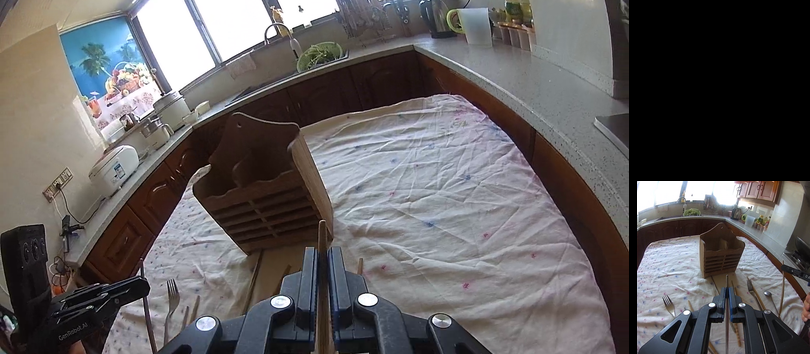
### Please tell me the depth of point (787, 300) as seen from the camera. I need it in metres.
0.275 metres

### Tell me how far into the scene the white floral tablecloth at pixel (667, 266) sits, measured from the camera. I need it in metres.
0.303 metres

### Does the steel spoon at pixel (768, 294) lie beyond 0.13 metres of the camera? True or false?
true

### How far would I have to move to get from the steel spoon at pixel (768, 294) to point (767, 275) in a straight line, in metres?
0.124 metres

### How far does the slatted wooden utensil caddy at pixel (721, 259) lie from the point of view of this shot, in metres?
0.278 metres

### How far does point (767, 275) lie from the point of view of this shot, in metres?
0.381 metres

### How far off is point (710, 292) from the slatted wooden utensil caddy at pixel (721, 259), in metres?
0.116 metres

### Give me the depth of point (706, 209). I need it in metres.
1.235 metres

